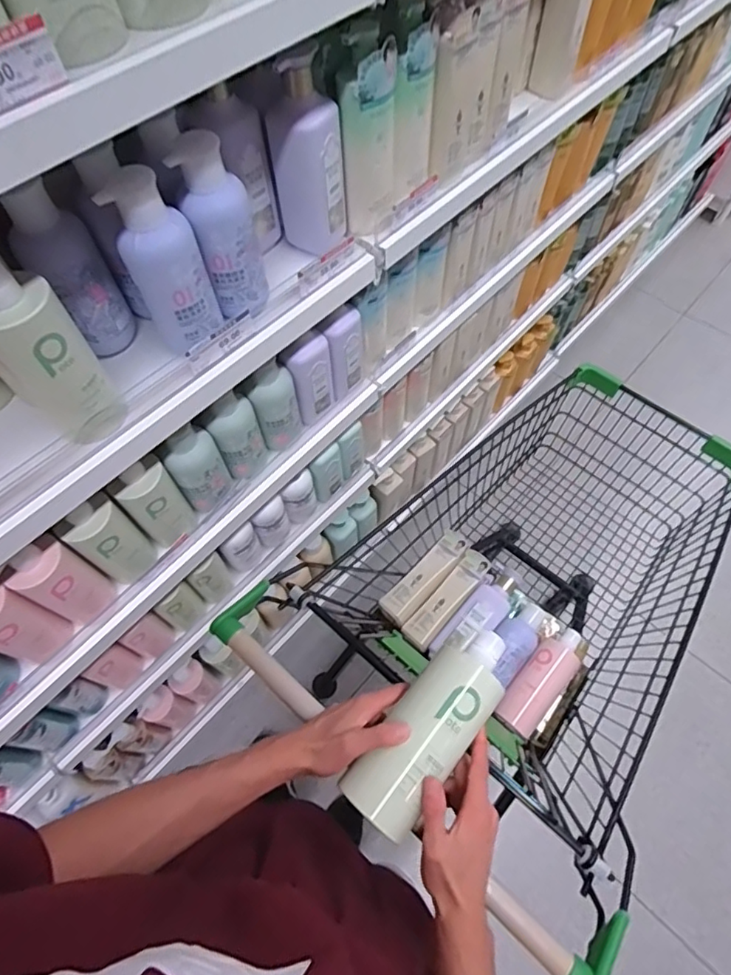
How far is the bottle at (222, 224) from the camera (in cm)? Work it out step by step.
Opposite edges: (182, 132), (257, 314)
Actual span ≈ 22.9 cm
Span in the image = sqrt((257 - 182)^2 + (314 - 132)^2) = 197 px
Focal length ≈ 540 px
Distance = focal length * actual span / span in the image = 540 * 22.9 / 197 = 62.8 cm
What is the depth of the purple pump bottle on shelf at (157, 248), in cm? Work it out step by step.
Opposite edges: (119, 167), (205, 342)
Actual span ≈ 21.5 cm
Span in the image = sqrt((205 - 119)^2 + (342 - 167)^2) = 195 px
Distance = focal length * actual span / span in the image = 540 * 21.5 / 195 = 59.5 cm
